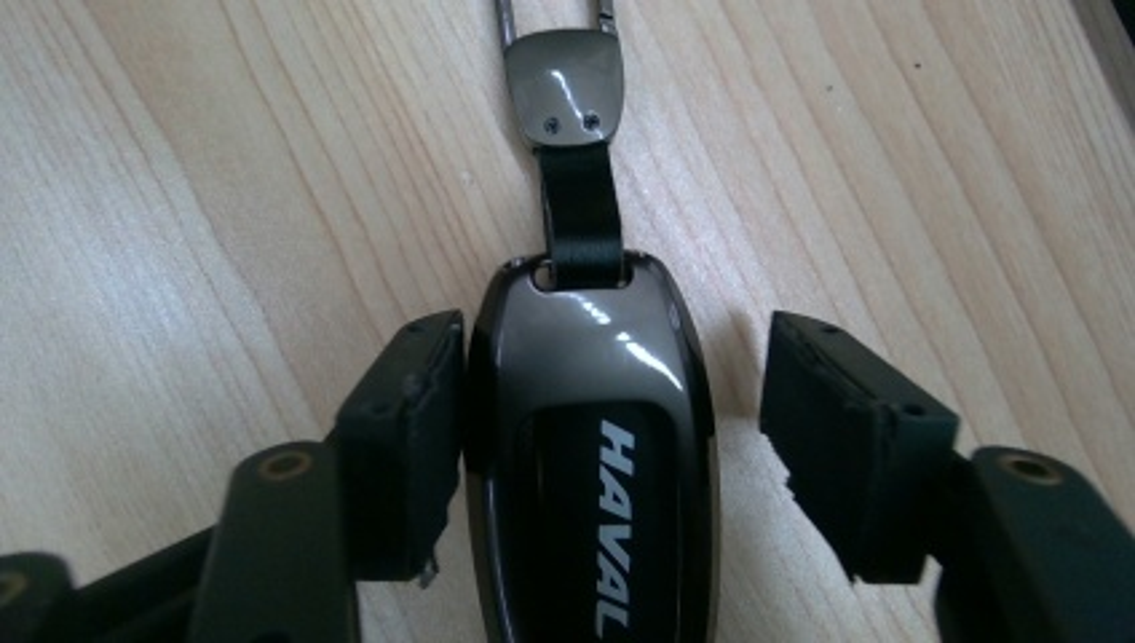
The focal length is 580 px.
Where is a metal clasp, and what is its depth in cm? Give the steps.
Location: (566, 60)
Opposite edges: (506, 77), (623, 62)
Size in the image = √((623 - 506)² + (77 - 62)²) = 118 px
Actual size ≈ 2.1 cm
Depth = focal length × actual size / size in the image = 580 × 2.1 / 118 = 10.3 cm
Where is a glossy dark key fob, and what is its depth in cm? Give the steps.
Location: (590, 443)
Opposite edges: (467, 447), (713, 447)
Size in the image = 713 - 467 = 246 px
Actual size ≈ 3.5 cm
Depth = focal length × actual size / size in the image = 580 × 3.5 / 246 = 8.3 cm
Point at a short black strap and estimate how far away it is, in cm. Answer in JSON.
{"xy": [582, 204], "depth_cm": 8.4}
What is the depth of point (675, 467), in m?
0.079
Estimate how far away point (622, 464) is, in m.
0.080
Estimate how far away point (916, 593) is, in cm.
10.7
